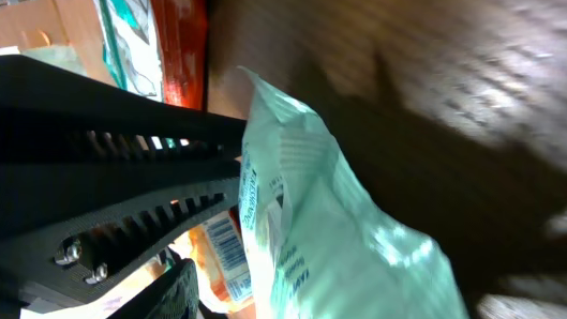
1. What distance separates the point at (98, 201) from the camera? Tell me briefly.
9 centimeters from the camera.
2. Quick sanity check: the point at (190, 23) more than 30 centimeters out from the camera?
No
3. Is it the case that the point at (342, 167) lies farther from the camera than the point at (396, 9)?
Yes
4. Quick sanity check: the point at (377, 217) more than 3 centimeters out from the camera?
Yes
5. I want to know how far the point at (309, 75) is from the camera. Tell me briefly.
10 centimeters from the camera.
